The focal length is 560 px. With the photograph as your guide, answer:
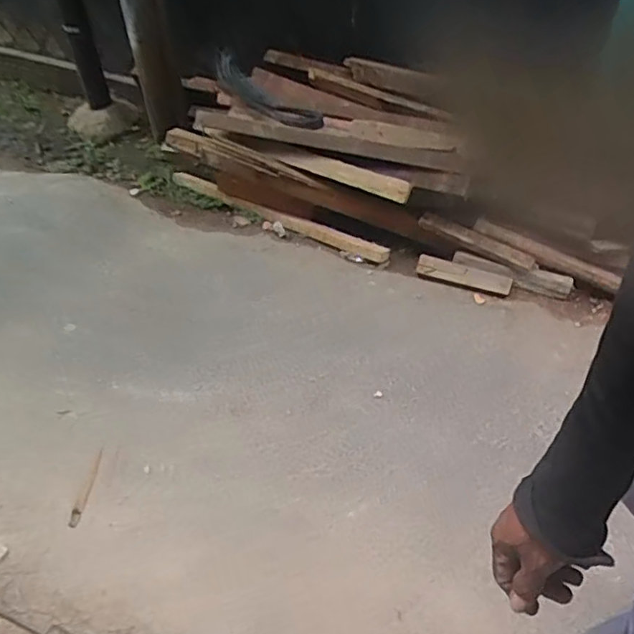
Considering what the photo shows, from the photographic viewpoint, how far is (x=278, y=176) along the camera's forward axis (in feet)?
5.596

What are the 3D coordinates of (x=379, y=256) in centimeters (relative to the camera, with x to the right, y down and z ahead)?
(18.3, -17.3, 162.9)

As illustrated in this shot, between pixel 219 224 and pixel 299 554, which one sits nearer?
pixel 299 554

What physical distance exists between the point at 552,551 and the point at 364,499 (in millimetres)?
691

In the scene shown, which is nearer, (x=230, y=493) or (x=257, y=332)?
(x=230, y=493)

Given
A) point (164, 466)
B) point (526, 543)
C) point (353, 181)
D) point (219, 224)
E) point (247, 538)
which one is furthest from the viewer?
point (219, 224)

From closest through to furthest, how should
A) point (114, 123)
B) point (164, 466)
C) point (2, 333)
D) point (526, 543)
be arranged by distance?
1. point (526, 543)
2. point (164, 466)
3. point (2, 333)
4. point (114, 123)

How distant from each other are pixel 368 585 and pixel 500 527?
22.73 inches

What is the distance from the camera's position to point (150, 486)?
1150 mm

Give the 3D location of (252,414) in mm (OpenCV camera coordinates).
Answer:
(-143, 222, 1270)

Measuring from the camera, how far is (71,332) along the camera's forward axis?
4.740ft

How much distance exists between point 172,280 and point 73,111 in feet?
3.652

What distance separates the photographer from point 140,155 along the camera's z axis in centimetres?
212.8

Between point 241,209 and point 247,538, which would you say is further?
point 241,209

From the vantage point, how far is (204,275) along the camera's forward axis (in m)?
1.597

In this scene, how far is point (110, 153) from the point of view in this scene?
2.129 metres

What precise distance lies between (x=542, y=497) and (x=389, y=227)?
4.064 feet

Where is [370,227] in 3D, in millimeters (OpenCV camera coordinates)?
(158, -258, 1654)

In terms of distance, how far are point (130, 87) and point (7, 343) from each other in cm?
131.5

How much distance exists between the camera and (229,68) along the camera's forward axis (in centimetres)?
177.8

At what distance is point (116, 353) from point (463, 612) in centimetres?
99.8

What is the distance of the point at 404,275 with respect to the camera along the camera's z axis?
5.227 feet

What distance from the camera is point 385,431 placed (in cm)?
122.0
